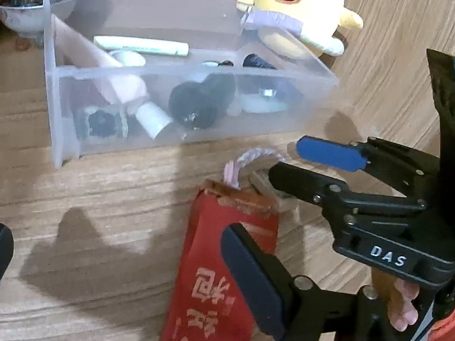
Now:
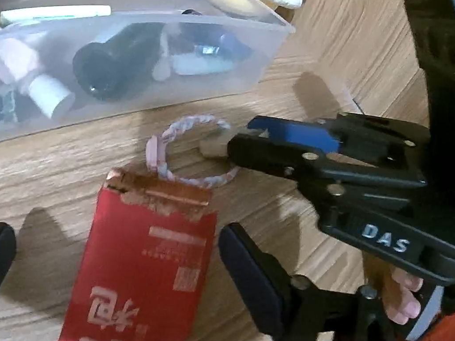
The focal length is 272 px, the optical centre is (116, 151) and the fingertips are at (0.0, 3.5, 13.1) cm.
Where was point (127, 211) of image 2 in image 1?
[222, 211]
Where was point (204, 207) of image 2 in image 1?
[271, 210]
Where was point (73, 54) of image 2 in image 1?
[171, 88]
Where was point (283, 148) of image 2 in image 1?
[317, 180]
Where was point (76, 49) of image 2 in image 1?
[173, 85]
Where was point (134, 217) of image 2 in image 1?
[226, 215]
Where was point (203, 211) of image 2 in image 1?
[270, 212]
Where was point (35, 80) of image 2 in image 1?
[144, 106]
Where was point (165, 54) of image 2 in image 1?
[236, 94]
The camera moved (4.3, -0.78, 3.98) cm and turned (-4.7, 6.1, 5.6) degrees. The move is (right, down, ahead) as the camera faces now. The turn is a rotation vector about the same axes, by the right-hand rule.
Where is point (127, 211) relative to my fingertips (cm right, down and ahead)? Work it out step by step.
Match in image 1: (222, 211)
Lens distortion: too large to triangulate
Depth ≈ 11.4 cm
Right of the camera = (x - centre x) × depth / focal length = (127 - 116) × 11.4 / 272 = 0.5 cm
Down from the camera = (y - centre y) × depth / focal length = (211 - 151) × 11.4 / 272 = 2.5 cm
Offset = (right, down, depth) - fingertips = (0.5, 2.5, 11.4) - (0.0, 3.5, 13.1) = (0.5, -1.0, -1.7) cm
Is that point where the fingertips would close? maybe
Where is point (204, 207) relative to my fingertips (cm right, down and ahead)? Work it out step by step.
Match in image 1: (271, 210)
Lens distortion: too large to triangulate
Depth ≈ 11.6 cm
Right of the camera ≈ 4.0 cm
Down from the camera ≈ 2.5 cm
Offset = (right, down, depth) - fingertips = (4.0, 2.5, 11.6) - (0.0, 3.5, 13.1) = (4.0, -1.0, -1.5) cm
Is that point where the fingertips would close? maybe
